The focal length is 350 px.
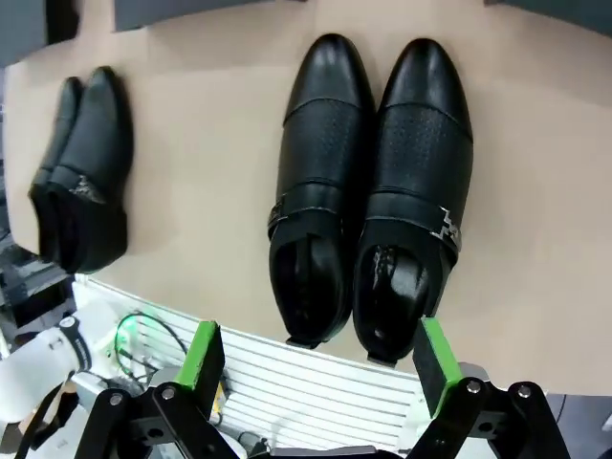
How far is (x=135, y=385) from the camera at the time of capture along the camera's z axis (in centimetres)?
68.6

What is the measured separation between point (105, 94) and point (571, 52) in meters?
0.517

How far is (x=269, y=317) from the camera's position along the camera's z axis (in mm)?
397

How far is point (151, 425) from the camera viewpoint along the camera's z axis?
8.3 cm

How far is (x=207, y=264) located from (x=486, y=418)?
367 millimetres

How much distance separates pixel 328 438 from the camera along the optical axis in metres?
0.603

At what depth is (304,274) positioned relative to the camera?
0.267 metres

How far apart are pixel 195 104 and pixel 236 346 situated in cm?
43.1

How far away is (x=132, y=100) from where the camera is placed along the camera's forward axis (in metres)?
0.386

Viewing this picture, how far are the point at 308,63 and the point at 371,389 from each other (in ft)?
1.632

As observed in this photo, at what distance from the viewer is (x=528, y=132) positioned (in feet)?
0.843

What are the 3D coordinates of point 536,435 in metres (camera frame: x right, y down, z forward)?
(0.063, 0.054, 0.068)

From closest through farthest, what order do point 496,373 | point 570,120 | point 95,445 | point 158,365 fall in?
point 95,445
point 570,120
point 496,373
point 158,365

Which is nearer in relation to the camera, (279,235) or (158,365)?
(279,235)

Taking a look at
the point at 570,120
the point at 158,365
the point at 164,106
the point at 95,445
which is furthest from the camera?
the point at 158,365

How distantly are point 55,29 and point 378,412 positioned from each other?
0.825 metres

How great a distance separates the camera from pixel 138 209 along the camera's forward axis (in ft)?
1.395

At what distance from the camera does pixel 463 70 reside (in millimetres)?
263

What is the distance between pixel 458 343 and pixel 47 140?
0.694 m

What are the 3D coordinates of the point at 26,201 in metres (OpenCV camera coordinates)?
(-0.575, -0.072, 0.540)

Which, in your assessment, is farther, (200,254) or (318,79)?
(200,254)

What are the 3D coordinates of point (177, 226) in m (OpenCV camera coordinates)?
(-0.160, -0.013, 0.408)

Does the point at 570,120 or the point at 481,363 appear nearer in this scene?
the point at 570,120
